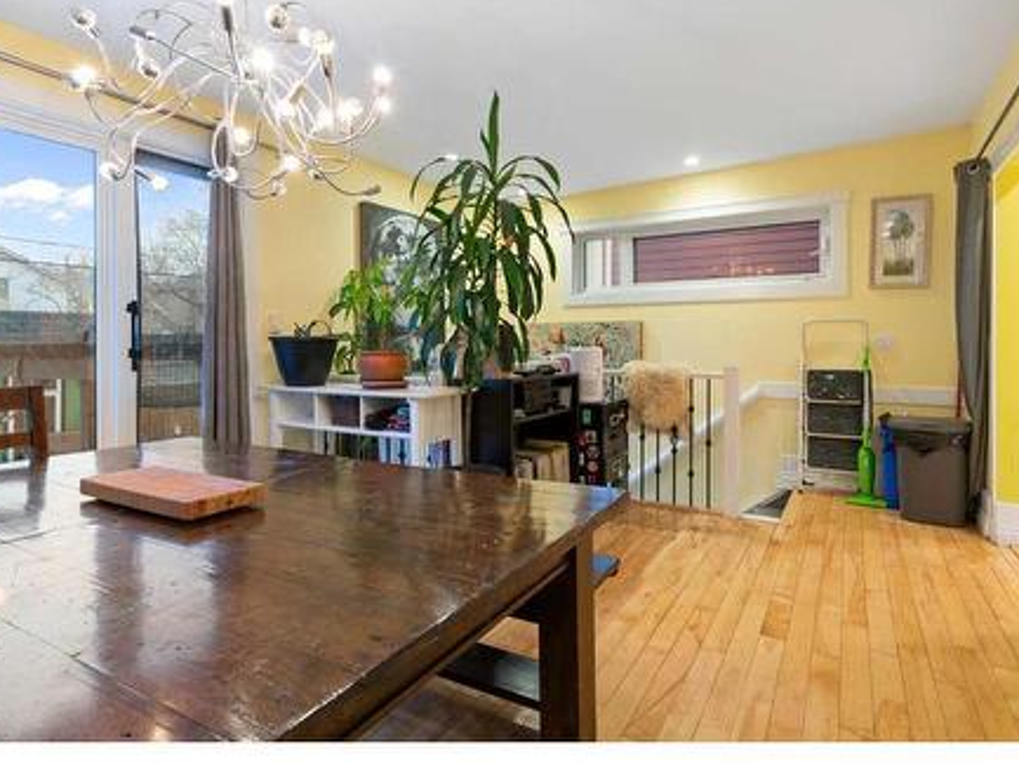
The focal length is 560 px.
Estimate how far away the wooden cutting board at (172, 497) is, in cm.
115.6
